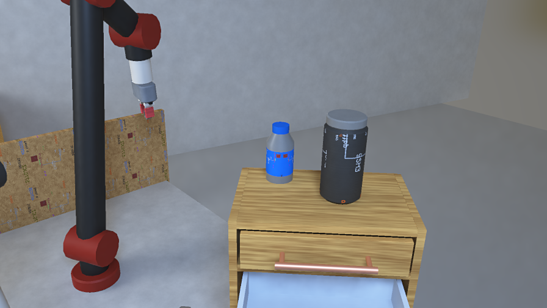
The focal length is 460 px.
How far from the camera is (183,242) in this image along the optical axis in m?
1.368

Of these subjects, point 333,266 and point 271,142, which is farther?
point 271,142

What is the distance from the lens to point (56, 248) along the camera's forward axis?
1330mm

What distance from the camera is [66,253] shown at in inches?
45.19

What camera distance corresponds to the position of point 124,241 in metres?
1.370

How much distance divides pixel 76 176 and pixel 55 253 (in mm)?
344

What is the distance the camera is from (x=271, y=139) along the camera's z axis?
2.644ft

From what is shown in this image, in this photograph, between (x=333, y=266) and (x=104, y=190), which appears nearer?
(x=333, y=266)

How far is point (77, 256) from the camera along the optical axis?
1.139 meters

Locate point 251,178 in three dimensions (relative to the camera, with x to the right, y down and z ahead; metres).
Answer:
(-0.041, 0.045, 0.844)

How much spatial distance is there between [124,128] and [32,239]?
441mm

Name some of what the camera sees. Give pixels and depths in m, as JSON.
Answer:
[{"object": "jar", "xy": [343, 156], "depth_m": 0.723}, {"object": "bottle", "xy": [279, 154], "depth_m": 0.804}]

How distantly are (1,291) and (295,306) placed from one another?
0.431 meters

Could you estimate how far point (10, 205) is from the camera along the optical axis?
138.5 cm

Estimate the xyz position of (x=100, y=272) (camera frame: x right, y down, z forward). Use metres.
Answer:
(-0.441, 0.301, 1.173)

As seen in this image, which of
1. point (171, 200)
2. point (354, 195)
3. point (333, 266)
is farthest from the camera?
point (171, 200)

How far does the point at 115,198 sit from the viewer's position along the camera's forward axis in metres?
1.601

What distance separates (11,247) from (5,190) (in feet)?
0.553
